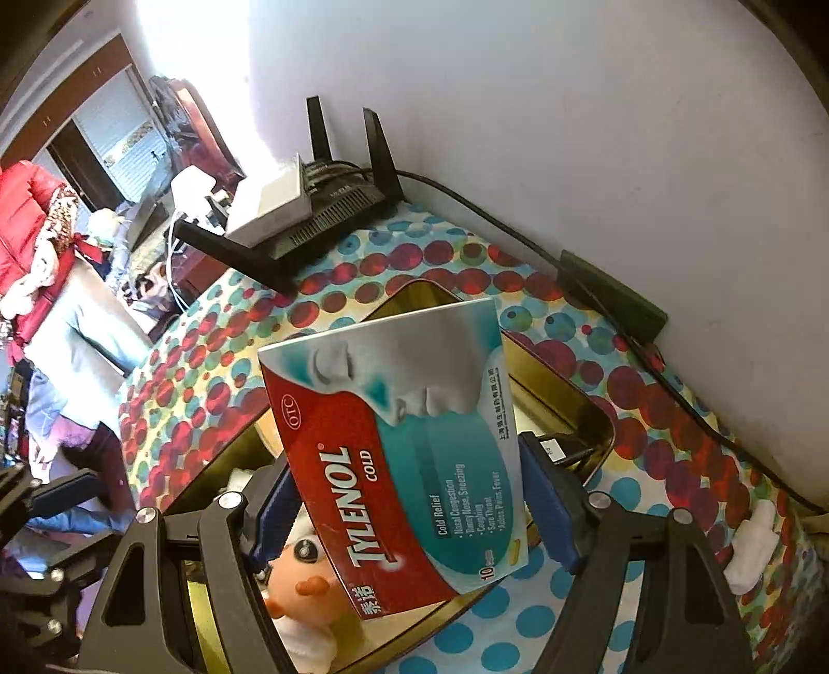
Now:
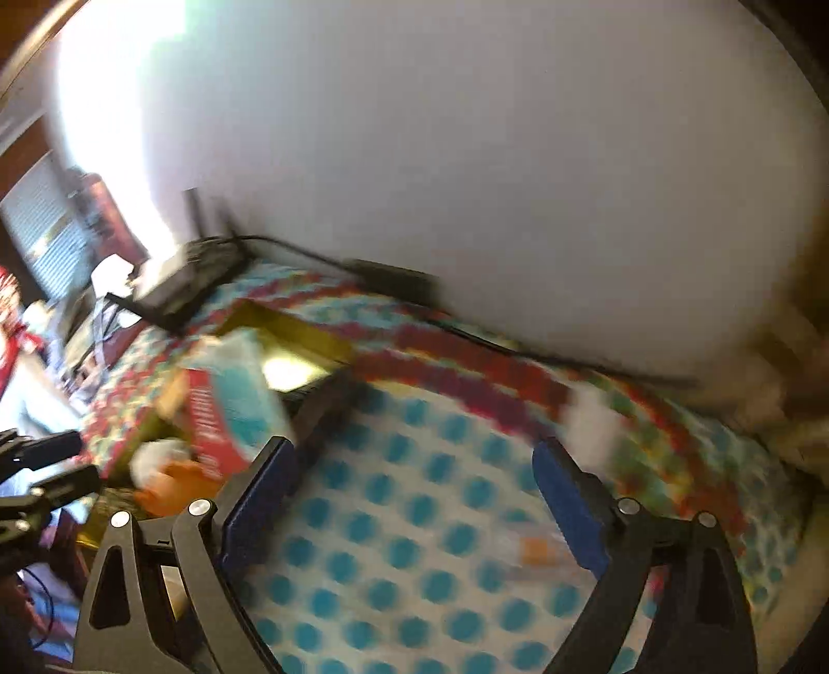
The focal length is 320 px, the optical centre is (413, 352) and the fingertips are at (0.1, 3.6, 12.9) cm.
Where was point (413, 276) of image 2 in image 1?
[639, 303]
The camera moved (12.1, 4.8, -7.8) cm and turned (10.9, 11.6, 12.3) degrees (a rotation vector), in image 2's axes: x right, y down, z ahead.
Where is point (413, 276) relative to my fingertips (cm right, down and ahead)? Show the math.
Same point in image 1: (639, 303)
Lens distortion: too large to triangulate
Depth ~ 30.1 cm
Right of the camera ~ 0.0 cm
Down from the camera ~ -7.3 cm
From the fingertips = (right, down, depth) - fingertips = (0.0, -7.3, 30.1) - (0.1, 3.6, 12.9) = (-0.1, -10.9, 17.2) cm
Between the fingers? no
